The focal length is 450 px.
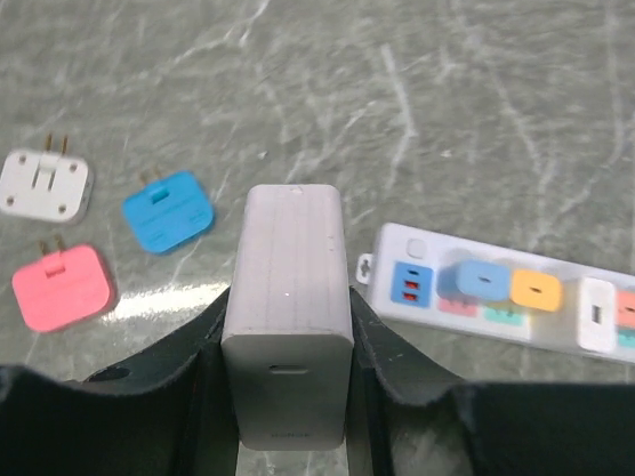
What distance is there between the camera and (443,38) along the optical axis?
464mm

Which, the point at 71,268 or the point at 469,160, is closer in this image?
the point at 71,268

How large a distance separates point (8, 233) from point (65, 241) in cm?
4.5

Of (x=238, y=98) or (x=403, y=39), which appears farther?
(x=403, y=39)

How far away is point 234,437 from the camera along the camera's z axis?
118mm

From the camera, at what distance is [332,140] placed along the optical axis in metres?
0.420

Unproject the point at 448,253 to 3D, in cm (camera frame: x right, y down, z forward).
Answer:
(11.1, 1.4, 38.0)

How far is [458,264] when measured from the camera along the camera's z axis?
1.124 ft

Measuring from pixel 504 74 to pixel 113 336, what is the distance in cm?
45.1

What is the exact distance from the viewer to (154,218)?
1.192ft

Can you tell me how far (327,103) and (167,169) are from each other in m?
0.161

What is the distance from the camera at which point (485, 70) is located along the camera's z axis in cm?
46.4

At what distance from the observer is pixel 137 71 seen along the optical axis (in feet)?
1.331

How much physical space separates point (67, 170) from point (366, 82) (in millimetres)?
280

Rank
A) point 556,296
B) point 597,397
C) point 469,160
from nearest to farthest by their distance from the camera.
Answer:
point 597,397 < point 556,296 < point 469,160

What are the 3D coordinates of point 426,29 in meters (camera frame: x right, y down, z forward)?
(0.113, -0.217, 0.463)

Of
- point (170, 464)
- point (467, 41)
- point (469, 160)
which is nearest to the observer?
point (170, 464)

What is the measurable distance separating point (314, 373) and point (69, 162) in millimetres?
341

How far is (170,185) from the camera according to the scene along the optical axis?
37.2 centimetres

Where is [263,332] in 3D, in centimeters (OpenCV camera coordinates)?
(-1.2, 2.1, 9.8)

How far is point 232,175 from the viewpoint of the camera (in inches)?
15.69

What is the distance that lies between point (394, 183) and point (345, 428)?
31.8 cm
